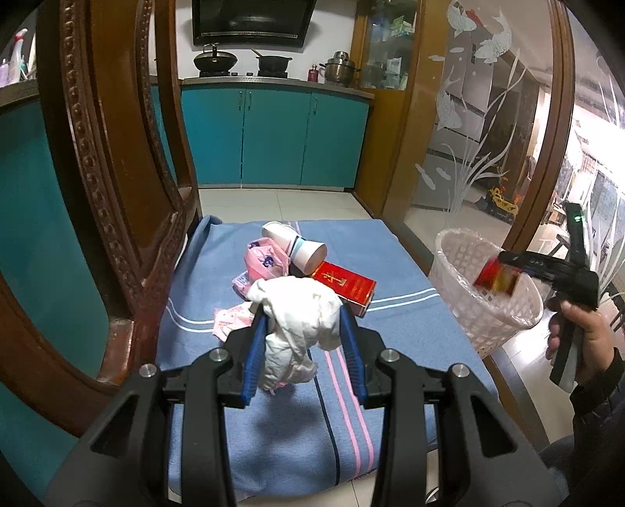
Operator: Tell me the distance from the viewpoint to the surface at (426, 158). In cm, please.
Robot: 99.2
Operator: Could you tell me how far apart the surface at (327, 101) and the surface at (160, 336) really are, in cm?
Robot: 160.0
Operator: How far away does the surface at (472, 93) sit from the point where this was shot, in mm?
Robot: 624
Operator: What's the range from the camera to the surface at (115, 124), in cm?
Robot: 14.0
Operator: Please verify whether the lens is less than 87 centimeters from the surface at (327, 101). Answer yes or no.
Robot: no
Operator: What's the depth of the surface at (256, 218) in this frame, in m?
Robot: 1.328
